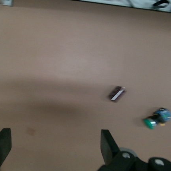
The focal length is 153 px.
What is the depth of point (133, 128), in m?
0.51
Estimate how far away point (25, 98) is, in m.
0.52
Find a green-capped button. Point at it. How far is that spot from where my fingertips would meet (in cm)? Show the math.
Where the fingertips would meet: pixel (57, 132), depth ~ 16.4 cm
Green-capped button: pixel (156, 117), depth ~ 48.6 cm
Forward = object depth - fingertip depth = 48.6 - 16.4 = 32.2 cm
Right of the fingertips ~ 29.7 cm
Down from the fingertips ~ 7.1 cm
Distance = sqrt(forward**2 + right**2 + down**2) = sqrt(32.2**2 + 29.7**2 + 7.1**2) = 44.4 cm
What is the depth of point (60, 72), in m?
0.51
